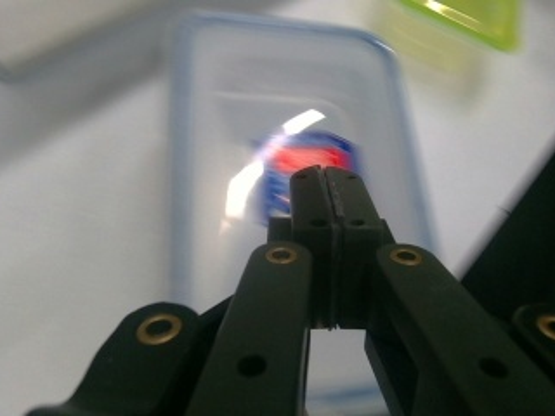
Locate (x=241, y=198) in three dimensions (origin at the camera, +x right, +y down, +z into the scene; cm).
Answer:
(-2.2, -0.6, 23.9)

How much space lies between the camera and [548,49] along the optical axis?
352 millimetres

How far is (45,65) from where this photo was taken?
0.802 ft

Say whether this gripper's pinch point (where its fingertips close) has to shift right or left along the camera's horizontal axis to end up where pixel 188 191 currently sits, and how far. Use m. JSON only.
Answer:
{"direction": "left", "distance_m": 0.065}

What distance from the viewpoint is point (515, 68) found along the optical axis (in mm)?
333

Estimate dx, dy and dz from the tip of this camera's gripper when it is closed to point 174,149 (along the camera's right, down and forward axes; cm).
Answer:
(-7.5, -3.2, 13.4)

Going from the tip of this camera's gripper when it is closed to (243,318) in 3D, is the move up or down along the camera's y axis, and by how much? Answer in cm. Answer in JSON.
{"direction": "down", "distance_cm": 2.3}

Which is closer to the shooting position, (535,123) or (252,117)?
(252,117)

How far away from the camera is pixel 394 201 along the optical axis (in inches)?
10.23

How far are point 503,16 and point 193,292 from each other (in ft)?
0.99

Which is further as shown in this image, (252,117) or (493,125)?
(493,125)

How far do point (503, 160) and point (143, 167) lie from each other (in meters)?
0.27

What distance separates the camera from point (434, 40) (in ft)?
1.06

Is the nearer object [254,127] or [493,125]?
[254,127]

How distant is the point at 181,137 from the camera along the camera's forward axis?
0.24 m

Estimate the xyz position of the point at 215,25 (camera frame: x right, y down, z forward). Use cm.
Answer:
(-4.6, -13.7, 28.3)

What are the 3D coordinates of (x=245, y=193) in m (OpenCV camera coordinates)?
(-0.020, -0.009, 0.241)

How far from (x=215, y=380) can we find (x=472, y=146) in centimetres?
30.0

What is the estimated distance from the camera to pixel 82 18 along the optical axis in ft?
0.82

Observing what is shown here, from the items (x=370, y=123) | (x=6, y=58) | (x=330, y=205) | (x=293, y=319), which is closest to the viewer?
(x=293, y=319)

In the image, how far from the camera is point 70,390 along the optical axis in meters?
0.19

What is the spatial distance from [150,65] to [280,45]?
9.7 centimetres

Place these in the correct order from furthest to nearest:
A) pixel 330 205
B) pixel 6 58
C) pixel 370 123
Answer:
1. pixel 370 123
2. pixel 6 58
3. pixel 330 205

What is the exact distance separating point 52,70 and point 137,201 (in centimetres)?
10.5

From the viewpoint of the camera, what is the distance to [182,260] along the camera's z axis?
219 mm

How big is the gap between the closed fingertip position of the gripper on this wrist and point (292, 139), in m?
0.16

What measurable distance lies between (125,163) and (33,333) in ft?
0.34
